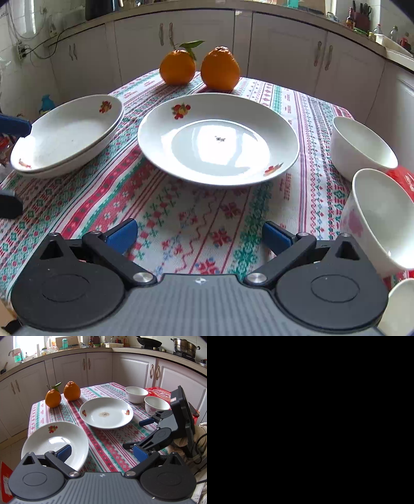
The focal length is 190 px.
<question>distance the plain white bowl at <362, 147> and the patterned cloth at <196, 220></question>
<answer>25.8 centimetres</answer>
<question>Check whether the patterned cloth at <196, 220> lies at a greater depth than the single plate at <219, 140>. Write 1 for yes and 0 for no.</question>
<answer>0</answer>
<question>Please report the distance between the lens and the plain white bowl at <362, 147>.</question>
<answer>20.5 centimetres</answer>
<question>The single plate at <219, 140> is how far from the spot at <259, 219>?</question>
<answer>11.8 centimetres</answer>
<question>Depth of the spot at <141, 182> minus depth of the spot at <259, 219>?</question>
<answer>2.7 centimetres</answer>
<question>What distance separates the spot at <315, 49> from the camera?</question>
<answer>65.3 centimetres</answer>
<question>Tell me if the spot at <109, 226> is beyond 10 centimetres from the camera. Write 1 for yes and 0 for no.</question>
<answer>1</answer>
<question>What distance separates the spot at <225, 94> from the camera?</question>
<answer>26.5 centimetres</answer>
